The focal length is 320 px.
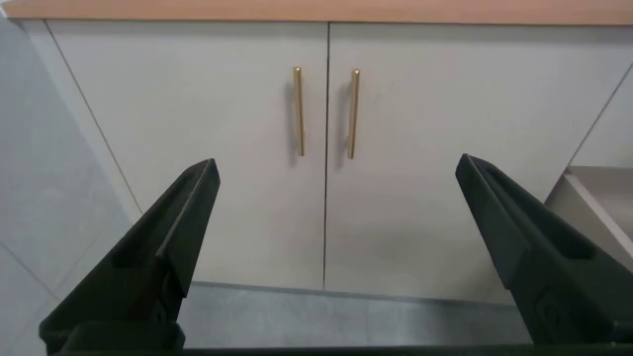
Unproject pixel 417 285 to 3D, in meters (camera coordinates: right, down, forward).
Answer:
(0.244, 0.247, 0.779)

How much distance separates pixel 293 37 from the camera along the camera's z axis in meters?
0.42

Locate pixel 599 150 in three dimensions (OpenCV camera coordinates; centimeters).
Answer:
(45.0, -5.3, 50.2)

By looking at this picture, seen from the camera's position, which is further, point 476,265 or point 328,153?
point 476,265

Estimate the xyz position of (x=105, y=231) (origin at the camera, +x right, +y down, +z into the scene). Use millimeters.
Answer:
(-422, 95, 626)

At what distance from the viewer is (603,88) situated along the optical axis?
1.427ft

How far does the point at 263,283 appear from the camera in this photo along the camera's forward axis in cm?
81.2

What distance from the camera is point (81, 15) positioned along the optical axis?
41.4cm

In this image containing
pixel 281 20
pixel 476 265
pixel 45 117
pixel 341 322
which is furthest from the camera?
pixel 341 322

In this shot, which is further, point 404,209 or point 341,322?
point 341,322

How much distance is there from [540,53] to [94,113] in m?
0.67

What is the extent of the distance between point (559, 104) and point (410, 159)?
22.2 cm

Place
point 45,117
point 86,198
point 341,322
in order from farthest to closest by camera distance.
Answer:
point 341,322, point 86,198, point 45,117

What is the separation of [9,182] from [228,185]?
1.035ft

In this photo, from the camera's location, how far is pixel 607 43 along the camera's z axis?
396mm

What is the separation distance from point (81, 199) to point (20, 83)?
0.21 meters

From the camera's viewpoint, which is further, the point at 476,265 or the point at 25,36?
the point at 476,265

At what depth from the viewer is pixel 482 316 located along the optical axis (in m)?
0.87

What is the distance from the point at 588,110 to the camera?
45.8 cm

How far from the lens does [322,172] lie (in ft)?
1.87

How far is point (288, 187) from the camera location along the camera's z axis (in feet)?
1.97

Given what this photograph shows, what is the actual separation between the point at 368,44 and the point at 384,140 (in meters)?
0.16

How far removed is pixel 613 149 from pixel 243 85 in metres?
0.59
